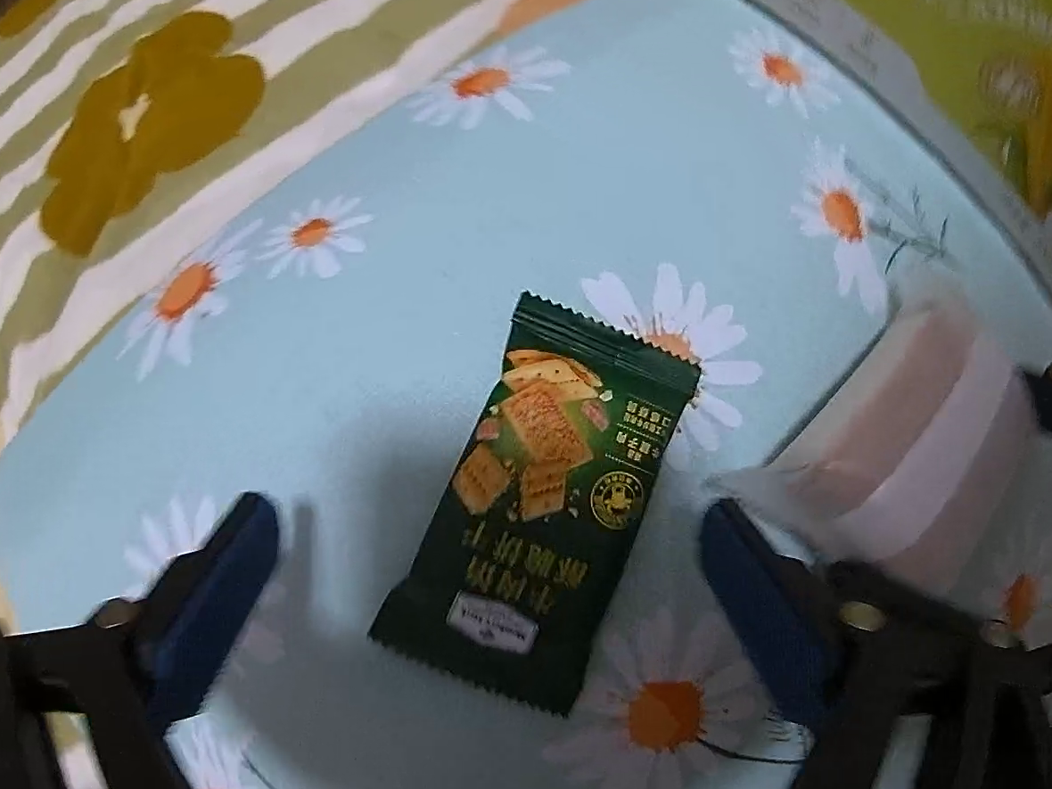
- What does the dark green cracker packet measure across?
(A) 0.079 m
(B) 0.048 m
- B
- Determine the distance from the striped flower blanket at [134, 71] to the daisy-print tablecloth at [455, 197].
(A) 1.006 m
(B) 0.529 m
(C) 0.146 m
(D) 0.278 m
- B
